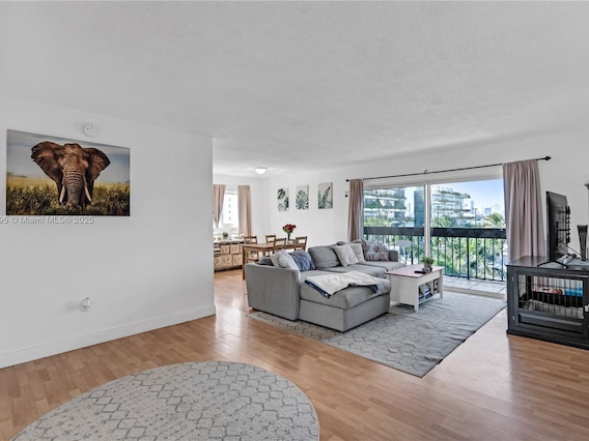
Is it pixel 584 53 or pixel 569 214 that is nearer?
pixel 584 53

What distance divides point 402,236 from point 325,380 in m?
4.50

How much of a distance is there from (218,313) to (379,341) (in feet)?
7.30

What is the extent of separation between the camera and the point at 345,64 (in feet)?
7.84

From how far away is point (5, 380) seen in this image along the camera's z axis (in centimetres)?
266

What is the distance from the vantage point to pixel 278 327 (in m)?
3.86

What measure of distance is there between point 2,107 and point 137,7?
2144mm

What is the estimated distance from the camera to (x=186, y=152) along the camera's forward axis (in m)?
4.17

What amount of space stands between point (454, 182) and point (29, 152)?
19.4 ft

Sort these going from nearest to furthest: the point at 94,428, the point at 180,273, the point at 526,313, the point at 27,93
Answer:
the point at 94,428, the point at 27,93, the point at 526,313, the point at 180,273

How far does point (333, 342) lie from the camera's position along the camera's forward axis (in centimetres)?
338

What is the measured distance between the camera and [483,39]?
2062 mm

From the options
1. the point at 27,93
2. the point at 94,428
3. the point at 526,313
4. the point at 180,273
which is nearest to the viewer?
the point at 94,428

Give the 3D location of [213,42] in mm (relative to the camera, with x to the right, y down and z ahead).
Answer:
(-521, -1139, 2063)

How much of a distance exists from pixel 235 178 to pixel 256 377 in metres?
6.67

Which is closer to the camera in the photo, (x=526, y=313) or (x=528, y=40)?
(x=528, y=40)

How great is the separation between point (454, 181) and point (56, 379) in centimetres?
596

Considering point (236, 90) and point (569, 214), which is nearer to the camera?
point (236, 90)

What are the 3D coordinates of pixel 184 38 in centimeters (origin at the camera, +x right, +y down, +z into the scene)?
(-69, -113, 201)

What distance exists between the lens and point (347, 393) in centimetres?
240

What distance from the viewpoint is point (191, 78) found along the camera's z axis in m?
2.58

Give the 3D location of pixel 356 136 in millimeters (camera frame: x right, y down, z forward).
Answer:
(864, -1182, 4517)

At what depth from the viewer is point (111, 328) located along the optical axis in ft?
11.5
